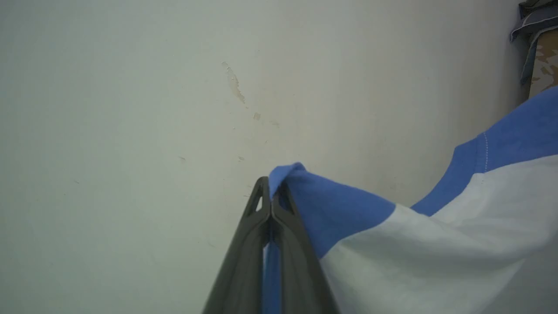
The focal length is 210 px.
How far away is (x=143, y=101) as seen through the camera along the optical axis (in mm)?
383

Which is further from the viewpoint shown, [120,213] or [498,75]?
[498,75]

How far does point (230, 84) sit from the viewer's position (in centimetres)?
42.5

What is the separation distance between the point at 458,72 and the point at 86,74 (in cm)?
95.7

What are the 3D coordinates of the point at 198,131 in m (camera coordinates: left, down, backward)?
(0.162, -0.071, -0.429)

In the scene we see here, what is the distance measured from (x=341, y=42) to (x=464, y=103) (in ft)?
1.741

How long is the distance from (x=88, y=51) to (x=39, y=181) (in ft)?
0.809

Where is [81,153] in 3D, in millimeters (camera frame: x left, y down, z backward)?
(355, -24, -372)

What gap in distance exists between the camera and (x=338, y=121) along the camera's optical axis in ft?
1.764

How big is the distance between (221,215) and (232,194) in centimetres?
5.6

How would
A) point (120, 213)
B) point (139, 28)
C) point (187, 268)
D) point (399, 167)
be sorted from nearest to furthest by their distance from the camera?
point (139, 28) < point (120, 213) < point (187, 268) < point (399, 167)

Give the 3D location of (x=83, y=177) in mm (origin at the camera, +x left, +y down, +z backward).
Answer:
(361, 19, -382)

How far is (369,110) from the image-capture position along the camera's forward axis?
56.4cm

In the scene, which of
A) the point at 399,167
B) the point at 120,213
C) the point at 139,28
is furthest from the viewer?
the point at 399,167

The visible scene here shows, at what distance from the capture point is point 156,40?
0.365 metres

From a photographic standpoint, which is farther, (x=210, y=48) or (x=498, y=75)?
(x=498, y=75)

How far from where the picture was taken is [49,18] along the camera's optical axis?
307mm

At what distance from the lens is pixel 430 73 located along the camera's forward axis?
24.14 inches

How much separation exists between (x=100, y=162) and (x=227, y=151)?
0.233m

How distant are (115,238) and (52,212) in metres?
0.117

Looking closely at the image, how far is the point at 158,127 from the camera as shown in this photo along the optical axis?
0.402m

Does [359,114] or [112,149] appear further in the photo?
[359,114]

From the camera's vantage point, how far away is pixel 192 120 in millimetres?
419
